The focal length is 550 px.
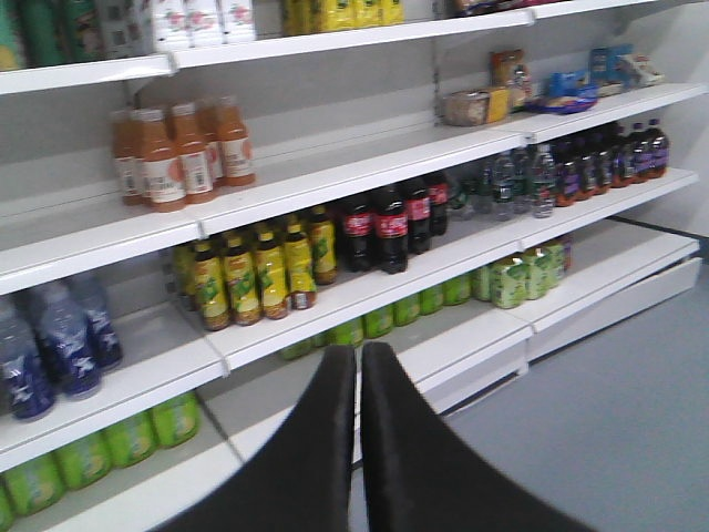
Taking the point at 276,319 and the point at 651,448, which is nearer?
the point at 276,319

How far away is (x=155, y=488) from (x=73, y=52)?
87.4 cm

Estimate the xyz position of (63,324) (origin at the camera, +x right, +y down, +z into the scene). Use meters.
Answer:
(-0.522, 0.137, 1.002)

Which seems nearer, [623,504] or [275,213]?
[275,213]

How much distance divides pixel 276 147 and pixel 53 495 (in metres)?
0.91

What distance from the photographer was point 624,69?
6.400ft

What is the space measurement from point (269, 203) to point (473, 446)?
0.82m

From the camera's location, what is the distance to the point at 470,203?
1707mm

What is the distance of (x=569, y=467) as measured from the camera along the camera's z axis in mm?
1307

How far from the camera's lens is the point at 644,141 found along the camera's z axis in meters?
1.84

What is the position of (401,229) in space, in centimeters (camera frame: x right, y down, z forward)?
(12.3, -4.6, 135.6)

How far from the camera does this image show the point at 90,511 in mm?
1109

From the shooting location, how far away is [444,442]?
8.0 cm

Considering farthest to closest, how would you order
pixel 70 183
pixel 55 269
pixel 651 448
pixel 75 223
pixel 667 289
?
pixel 667 289
pixel 651 448
pixel 70 183
pixel 75 223
pixel 55 269

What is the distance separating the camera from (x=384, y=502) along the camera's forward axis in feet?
0.25

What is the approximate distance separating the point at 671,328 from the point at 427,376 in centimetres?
93.8

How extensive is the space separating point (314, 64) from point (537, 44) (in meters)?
0.88

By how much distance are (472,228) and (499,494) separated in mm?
1614

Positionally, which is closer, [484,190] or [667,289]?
[484,190]

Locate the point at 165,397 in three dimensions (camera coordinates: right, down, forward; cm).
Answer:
(-35.9, 28.7, 106.3)

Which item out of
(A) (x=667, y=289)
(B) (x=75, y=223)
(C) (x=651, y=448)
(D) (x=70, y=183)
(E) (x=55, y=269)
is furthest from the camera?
(A) (x=667, y=289)

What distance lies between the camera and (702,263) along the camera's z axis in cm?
220.3

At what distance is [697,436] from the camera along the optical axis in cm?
136.3
